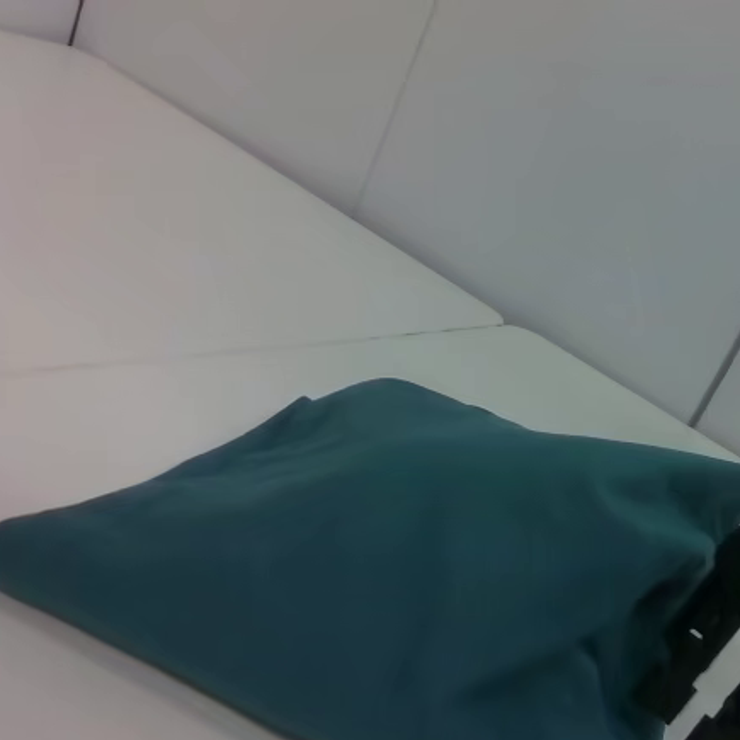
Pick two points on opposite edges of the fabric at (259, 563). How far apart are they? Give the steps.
Physical size ≈ 23.7 cm
Edge pixels: (34, 515), (663, 650)
Apparent size = sqrt((663 - 34)^2 + (650 - 515)^2) = 643 px
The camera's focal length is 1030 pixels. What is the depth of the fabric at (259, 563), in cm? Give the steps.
Depth = focal length * physical size / apparent size = 1030 * 23.7 / 643 = 38.0 cm
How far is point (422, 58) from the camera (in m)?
0.94
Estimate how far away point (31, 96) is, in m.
0.89
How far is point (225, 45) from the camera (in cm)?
104.0
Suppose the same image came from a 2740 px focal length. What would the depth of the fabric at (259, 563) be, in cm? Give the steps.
Depth = focal length * physical size / apparent size = 2740 * 23.7 / 643 = 101.0 cm
